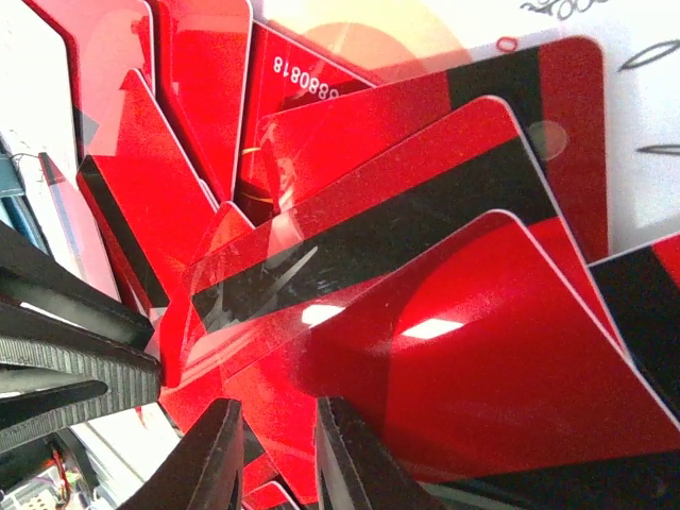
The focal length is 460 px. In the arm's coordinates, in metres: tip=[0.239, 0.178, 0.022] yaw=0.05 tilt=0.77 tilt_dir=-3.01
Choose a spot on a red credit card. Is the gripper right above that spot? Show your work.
Red credit card: pixel (204, 26)
Where the gripper would land: (311, 401)
Gap right in the picture ~ -0.032 m
Gap up in the picture ~ 0.073 m
Picture right, in the arm's axes = (cos(yaw), sin(yaw)) = (cos(0.05), sin(0.05)) = (0.999, 0.050)
Picture up, in the arm's axes = (-sin(yaw), cos(yaw)) = (-0.050, 0.999)
Move = gap right * picture right + gap up * picture up = -0.032 * (0.999, 0.050) + 0.073 * (-0.050, 0.999) = (-0.036, 0.071) m
New position = tip + move = (0.239, 0.178) + (-0.036, 0.071) = (0.203, 0.249) m
Distance to move = sqrt((-0.036)**2 + 0.071**2) = 0.080 m
Lined up (within 0.02 m)? 0.080 >= 0.02, so no
